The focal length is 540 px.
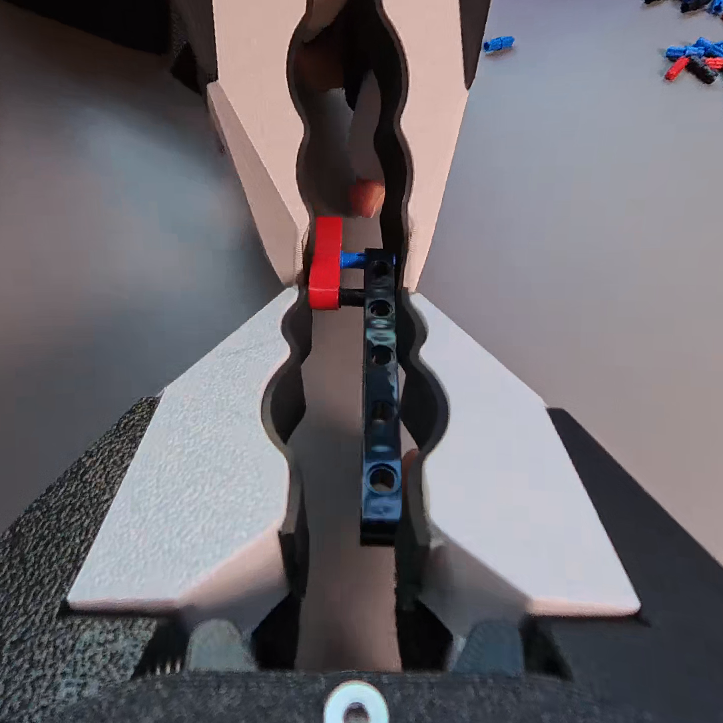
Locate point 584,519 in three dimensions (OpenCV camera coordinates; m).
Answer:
(0.030, 0.021, 0.074)

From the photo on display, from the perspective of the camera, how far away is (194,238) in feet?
0.67

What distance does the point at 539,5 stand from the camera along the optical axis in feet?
0.89

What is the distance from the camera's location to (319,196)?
0.21 m

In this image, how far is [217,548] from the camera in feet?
0.23

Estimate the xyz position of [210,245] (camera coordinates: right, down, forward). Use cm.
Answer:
(-5.7, -4.4, 20.1)

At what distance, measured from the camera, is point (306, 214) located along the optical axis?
144 millimetres

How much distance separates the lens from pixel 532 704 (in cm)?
5.2

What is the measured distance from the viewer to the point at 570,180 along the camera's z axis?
219 millimetres

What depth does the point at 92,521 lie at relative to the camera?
0.07 meters

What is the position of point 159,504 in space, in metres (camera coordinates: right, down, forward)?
(-0.028, 0.020, 0.076)

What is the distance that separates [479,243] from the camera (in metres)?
0.20

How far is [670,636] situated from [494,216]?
0.17 metres
